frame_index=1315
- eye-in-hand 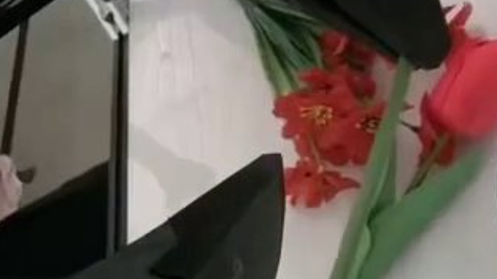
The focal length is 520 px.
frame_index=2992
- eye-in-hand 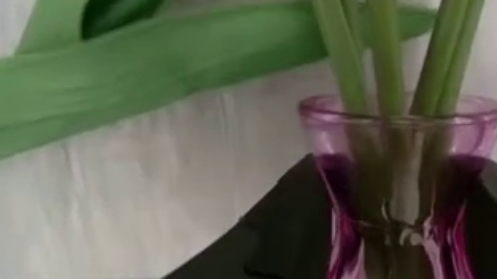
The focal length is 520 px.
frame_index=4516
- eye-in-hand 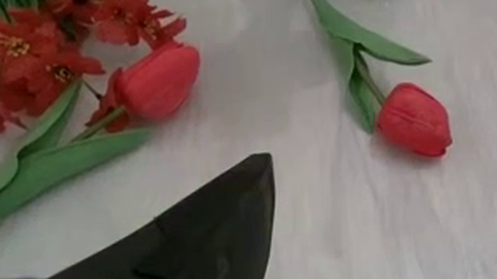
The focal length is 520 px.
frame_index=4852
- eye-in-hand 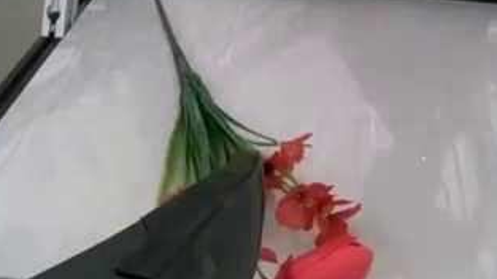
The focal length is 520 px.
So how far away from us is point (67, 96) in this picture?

40.3 cm

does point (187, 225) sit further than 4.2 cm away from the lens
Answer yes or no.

yes

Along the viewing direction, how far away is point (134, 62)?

42.3 cm

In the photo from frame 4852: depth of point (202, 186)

9.0 cm

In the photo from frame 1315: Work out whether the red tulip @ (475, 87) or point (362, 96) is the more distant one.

point (362, 96)

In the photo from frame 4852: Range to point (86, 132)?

37.7 cm

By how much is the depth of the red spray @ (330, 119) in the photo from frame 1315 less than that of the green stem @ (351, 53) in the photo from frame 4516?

8.3 cm

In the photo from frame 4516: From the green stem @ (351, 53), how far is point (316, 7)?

5.3 cm

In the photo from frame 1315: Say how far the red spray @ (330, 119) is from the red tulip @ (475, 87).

6.4 cm

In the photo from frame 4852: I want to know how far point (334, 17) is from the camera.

45.0 cm

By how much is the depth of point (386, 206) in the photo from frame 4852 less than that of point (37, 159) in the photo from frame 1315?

168.4 cm

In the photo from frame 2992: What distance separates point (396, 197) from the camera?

8.3 cm

